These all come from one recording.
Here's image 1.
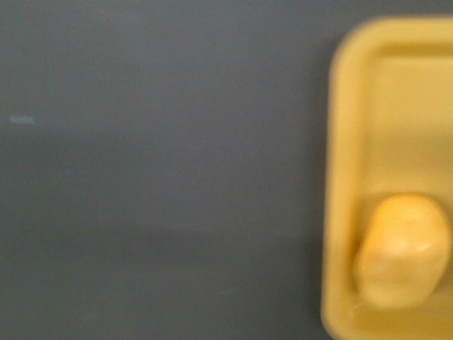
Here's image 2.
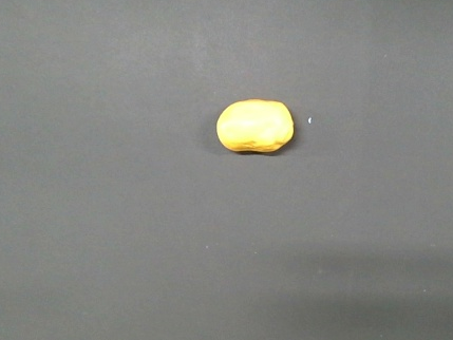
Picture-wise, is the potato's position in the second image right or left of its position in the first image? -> left
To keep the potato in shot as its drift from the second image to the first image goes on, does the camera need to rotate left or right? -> right
